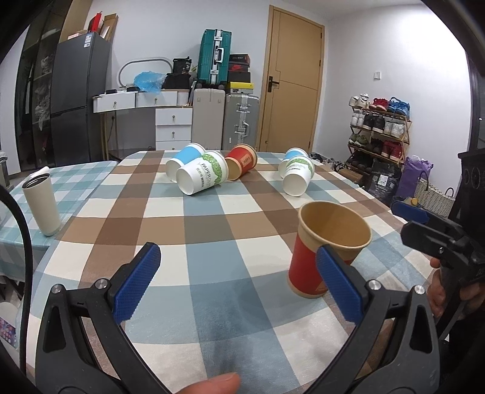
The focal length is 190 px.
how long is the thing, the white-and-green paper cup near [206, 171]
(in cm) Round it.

10

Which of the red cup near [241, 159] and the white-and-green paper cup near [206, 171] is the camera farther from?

red cup

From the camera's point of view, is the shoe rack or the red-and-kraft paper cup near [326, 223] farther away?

shoe rack

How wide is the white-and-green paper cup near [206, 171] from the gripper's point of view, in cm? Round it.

6

